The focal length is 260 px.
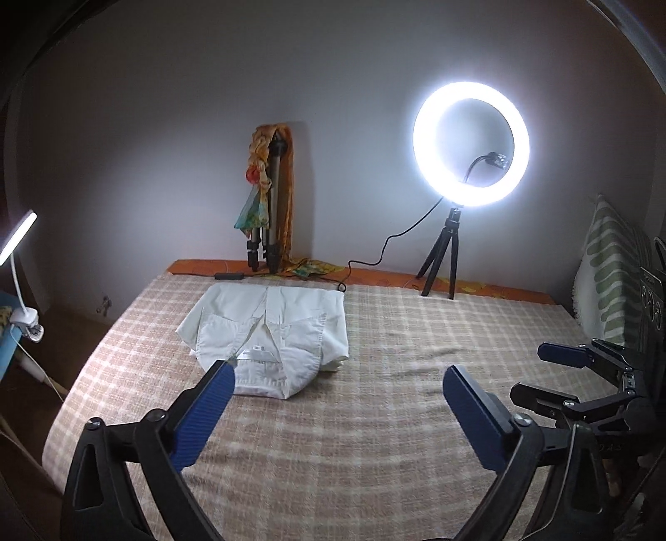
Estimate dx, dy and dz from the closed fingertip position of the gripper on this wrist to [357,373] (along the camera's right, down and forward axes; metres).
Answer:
(0.033, 0.097, 0.241)

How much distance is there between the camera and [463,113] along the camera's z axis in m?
0.366

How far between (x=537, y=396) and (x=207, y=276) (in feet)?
2.065

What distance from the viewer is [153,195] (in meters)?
0.526

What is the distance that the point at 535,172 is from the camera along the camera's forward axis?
455 millimetres

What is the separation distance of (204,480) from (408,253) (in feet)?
2.007

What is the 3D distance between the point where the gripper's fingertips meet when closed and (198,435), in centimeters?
8.0

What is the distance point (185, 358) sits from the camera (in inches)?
13.95

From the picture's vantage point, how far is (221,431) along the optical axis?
0.266 metres

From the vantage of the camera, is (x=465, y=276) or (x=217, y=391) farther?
(x=465, y=276)

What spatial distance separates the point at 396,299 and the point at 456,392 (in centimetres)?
45.2

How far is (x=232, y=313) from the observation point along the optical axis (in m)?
0.406

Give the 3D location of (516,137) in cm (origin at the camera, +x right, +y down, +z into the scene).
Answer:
(36.2, -30.0, 34.8)

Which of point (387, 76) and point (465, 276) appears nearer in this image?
point (387, 76)

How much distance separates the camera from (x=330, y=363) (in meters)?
0.344

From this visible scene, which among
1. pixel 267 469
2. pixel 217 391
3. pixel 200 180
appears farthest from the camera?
pixel 200 180

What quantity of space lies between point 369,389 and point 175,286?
0.477m

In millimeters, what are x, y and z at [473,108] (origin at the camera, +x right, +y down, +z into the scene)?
(268, -349, 353)

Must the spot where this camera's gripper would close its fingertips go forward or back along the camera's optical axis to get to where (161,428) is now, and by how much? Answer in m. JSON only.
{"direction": "back", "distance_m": 0.073}

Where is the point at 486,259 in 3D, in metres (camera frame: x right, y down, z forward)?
(0.415, -0.076, 0.615)

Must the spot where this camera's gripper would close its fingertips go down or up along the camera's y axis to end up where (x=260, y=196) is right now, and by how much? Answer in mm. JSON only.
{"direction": "up", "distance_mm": 219}

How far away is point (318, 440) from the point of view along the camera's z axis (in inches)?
10.93

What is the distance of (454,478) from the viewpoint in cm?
23.0

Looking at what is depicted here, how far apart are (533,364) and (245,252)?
2.361 feet

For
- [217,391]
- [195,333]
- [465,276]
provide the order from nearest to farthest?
[217,391] < [195,333] < [465,276]

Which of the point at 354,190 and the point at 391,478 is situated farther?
the point at 354,190

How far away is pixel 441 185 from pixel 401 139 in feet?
0.436
